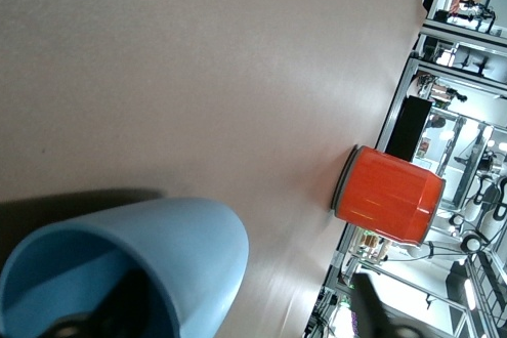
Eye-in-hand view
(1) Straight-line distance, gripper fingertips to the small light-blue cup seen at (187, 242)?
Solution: 1.4in
